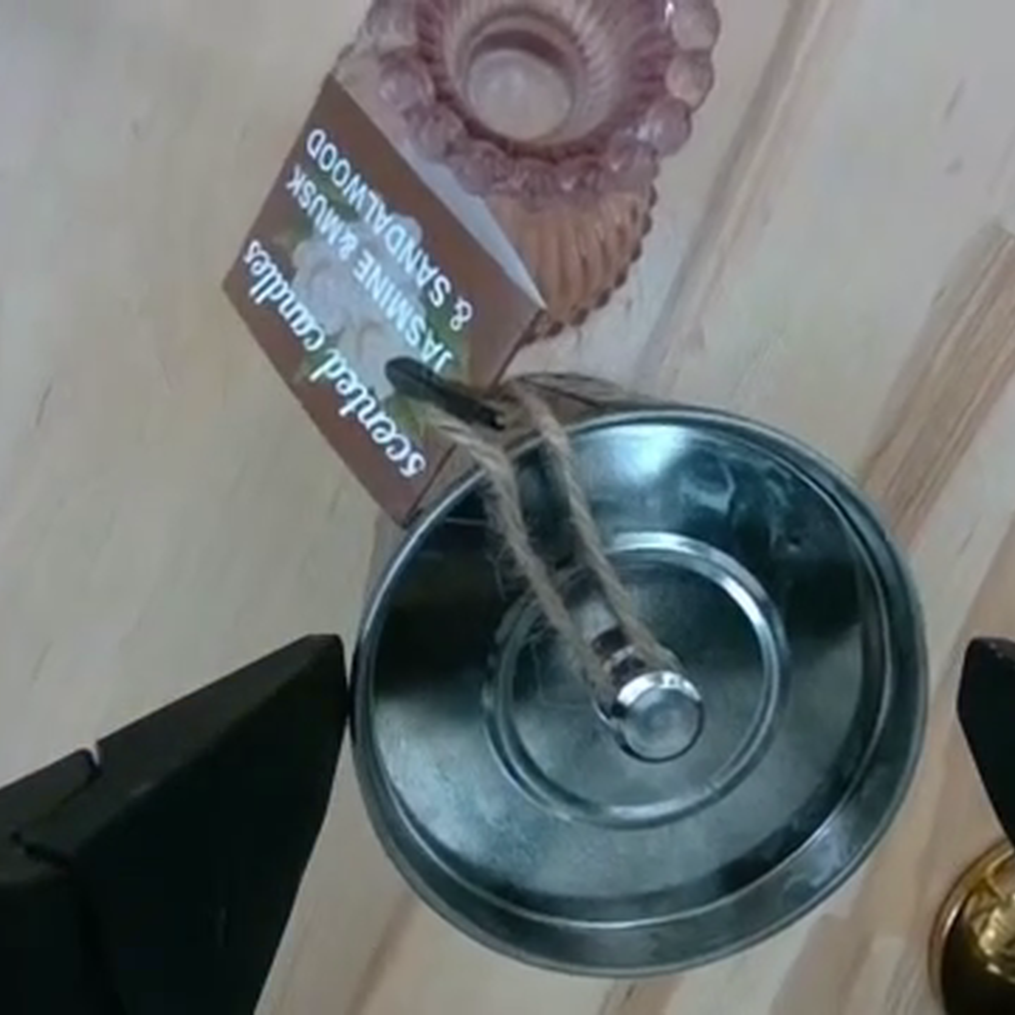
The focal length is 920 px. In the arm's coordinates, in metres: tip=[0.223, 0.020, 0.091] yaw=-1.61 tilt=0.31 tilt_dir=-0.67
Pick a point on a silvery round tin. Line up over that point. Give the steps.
Silvery round tin: at (641, 692)
Spot straight below the gripper: (661, 675)
Gap right in the picture: about -0.006 m
Gap up in the picture: about 0.002 m
Picture right, in the arm's axes = (cos(yaw), sin(yaw)) = (cos(-1.61), sin(-1.61)) = (-0.039, -0.999)
Picture up, in the arm's axes = (-sin(yaw), cos(yaw)) = (0.999, -0.039)
Move = gap right * picture right + gap up * picture up = -0.006 * (-0.039, -0.999) + 0.002 * (0.999, -0.039) = (0.002, 0.006) m
Target = tip + move = (0.223, 0.020) + (0.002, 0.006) = (0.225, 0.026) m
Length of the move = sqrt(0.002^2 + 0.006^2) = 0.006 m
Lined up already (within 0.02 m)? 0.006 < 0.02, so yes
